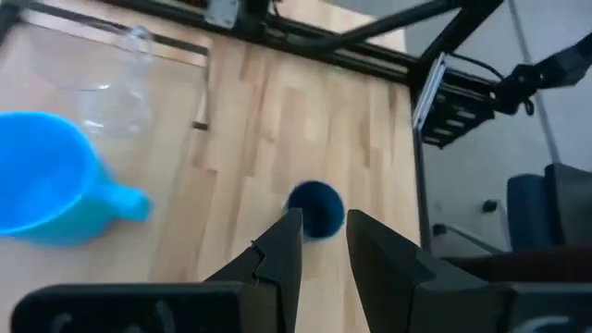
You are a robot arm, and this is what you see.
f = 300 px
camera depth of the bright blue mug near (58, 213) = 7 inches
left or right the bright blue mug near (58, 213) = left
